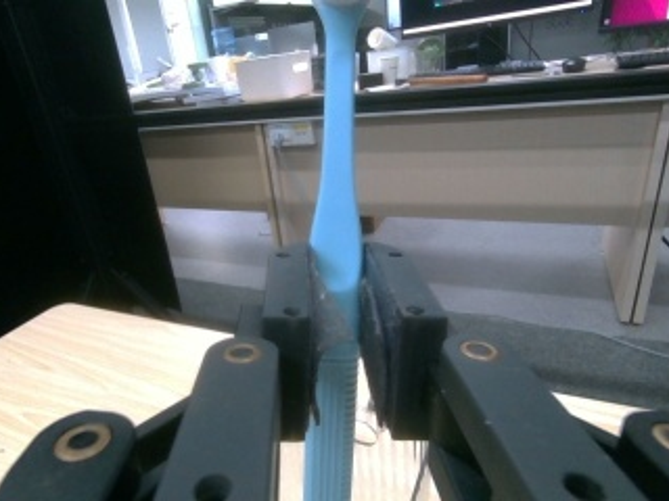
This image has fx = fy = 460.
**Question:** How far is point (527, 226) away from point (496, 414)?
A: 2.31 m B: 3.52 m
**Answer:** A

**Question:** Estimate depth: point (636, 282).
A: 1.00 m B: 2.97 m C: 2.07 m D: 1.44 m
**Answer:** D

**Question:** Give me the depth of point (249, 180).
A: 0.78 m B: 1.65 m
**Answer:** B

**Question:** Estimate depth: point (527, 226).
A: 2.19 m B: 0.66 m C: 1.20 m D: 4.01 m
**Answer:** A

